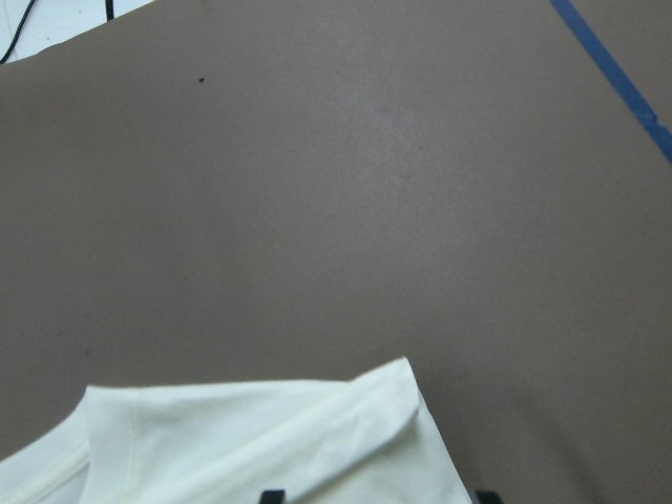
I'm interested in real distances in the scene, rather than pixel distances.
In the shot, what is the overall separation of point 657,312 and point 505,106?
0.425 feet

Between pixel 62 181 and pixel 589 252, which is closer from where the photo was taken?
pixel 589 252

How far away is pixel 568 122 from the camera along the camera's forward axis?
26.1cm

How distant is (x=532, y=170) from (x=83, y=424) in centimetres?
26.4

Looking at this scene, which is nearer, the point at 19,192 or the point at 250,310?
the point at 250,310

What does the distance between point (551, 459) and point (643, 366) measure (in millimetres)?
59

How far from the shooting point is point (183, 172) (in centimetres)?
28.3

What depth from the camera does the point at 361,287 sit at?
248 millimetres

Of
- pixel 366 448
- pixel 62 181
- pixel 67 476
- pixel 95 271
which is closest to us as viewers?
pixel 366 448

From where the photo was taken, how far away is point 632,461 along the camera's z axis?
20.8 cm

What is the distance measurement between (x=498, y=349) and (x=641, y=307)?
69 millimetres

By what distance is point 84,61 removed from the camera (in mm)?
320

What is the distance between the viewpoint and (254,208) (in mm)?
270

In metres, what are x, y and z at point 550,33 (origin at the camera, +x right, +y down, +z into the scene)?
(0.123, -0.125, 0.279)

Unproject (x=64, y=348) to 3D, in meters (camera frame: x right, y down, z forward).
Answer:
(-0.146, 0.052, 0.259)

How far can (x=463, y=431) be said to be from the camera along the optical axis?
22.1 cm

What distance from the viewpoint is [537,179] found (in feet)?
0.831

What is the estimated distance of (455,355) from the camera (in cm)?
23.1

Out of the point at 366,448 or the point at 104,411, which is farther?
the point at 104,411

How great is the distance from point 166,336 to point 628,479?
0.738 ft

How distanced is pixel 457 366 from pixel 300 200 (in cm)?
11.9

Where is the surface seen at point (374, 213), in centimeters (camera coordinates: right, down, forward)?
(2.0, -2.0, 26.0)

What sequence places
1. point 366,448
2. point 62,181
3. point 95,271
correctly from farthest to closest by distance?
1. point 62,181
2. point 95,271
3. point 366,448
